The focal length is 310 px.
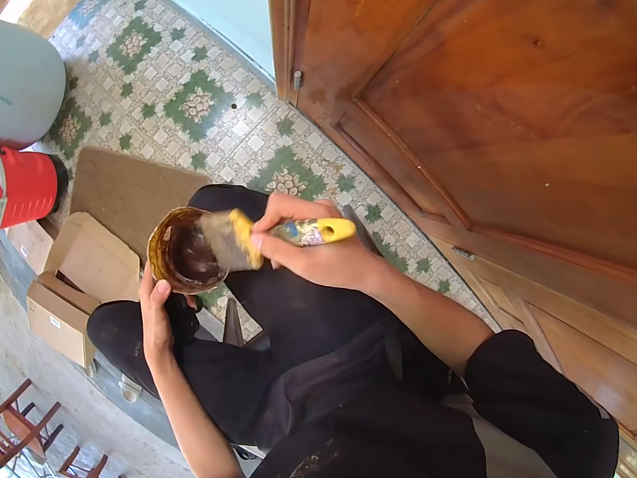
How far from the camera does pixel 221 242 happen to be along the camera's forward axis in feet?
1.18

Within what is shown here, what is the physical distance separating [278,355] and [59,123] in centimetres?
122.8

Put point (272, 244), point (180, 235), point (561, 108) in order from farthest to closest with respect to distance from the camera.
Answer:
point (180, 235) > point (272, 244) > point (561, 108)

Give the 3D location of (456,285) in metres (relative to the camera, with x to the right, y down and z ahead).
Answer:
(0.541, 0.187, 1.108)

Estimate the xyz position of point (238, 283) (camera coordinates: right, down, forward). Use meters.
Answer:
(-0.140, 0.078, 0.521)

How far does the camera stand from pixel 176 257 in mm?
467

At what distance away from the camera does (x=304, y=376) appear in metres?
0.42

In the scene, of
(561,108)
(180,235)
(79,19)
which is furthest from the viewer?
(79,19)

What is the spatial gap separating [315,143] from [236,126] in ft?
0.86

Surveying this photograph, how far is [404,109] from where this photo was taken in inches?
17.06

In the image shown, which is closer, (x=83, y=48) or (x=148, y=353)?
(x=148, y=353)

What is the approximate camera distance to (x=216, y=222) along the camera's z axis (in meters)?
0.34

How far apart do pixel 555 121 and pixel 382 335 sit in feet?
1.16

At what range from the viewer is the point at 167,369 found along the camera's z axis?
39.6 cm

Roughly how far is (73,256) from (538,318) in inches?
61.45

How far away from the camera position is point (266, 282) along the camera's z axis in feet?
1.57

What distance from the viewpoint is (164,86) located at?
86.2 cm

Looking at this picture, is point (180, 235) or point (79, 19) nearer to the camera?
point (180, 235)

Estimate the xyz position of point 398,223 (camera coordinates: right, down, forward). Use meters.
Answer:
(0.275, -0.052, 1.034)

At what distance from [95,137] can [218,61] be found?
54.5 centimetres

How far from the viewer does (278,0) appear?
0.33 metres

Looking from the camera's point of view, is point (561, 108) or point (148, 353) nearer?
point (561, 108)

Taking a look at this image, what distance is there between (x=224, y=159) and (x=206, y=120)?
15.3cm
